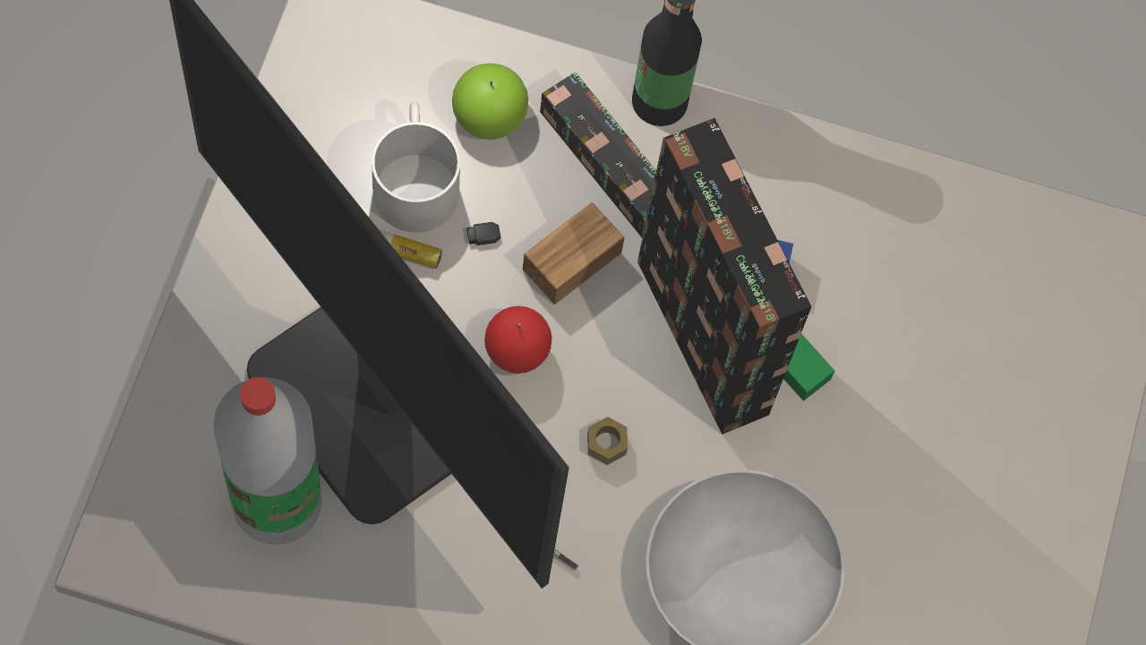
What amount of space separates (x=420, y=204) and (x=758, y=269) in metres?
0.41

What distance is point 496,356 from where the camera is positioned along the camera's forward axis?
2.44 meters

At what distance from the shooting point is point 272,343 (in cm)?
246.9

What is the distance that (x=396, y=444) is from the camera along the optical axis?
2437mm

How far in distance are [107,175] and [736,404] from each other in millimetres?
1224

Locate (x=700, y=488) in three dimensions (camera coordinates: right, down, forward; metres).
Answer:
(0.125, 0.163, 2.406)

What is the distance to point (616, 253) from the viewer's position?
2.52 meters

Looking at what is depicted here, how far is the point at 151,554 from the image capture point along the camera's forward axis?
2.39m

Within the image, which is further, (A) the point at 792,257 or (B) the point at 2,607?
(B) the point at 2,607

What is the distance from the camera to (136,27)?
3.38 meters

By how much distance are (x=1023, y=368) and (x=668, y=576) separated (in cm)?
43.7

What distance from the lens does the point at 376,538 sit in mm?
2410

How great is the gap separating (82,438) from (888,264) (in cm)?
115.1

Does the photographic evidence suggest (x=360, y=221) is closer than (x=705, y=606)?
Yes

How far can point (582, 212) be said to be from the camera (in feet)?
8.22

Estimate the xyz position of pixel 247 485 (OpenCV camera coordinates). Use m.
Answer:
(-0.296, 0.148, 2.236)

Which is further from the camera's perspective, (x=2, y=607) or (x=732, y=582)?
(x=2, y=607)
